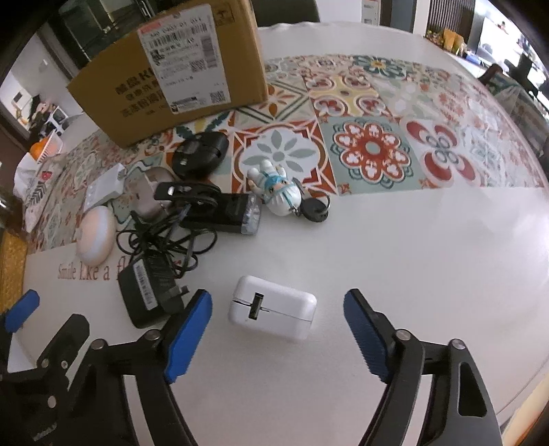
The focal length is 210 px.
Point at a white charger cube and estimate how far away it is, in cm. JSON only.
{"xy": [261, 305], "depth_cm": 10.2}
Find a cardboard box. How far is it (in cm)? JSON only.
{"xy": [191, 82], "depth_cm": 16.8}
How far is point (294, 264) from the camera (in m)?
0.152
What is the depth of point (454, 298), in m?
0.122
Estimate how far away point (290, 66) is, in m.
0.248
